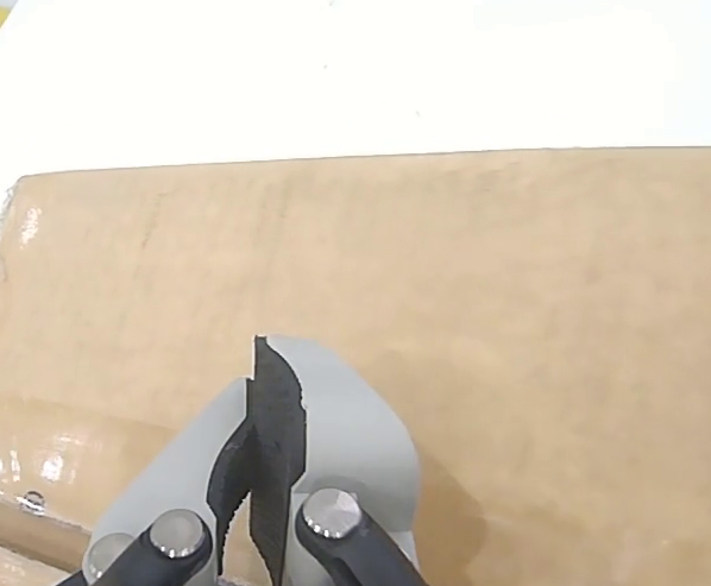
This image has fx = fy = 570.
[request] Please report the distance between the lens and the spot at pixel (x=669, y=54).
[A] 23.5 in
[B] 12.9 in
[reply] B
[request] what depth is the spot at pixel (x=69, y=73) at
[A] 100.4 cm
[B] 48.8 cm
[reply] B
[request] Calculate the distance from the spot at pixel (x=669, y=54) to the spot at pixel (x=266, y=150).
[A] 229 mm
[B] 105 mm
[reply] A
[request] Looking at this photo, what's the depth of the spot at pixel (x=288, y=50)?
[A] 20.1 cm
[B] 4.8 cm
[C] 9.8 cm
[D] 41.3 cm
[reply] D
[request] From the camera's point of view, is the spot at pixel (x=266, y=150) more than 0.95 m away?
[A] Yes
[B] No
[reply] B
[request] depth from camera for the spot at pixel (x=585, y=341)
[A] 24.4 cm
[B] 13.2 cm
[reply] B
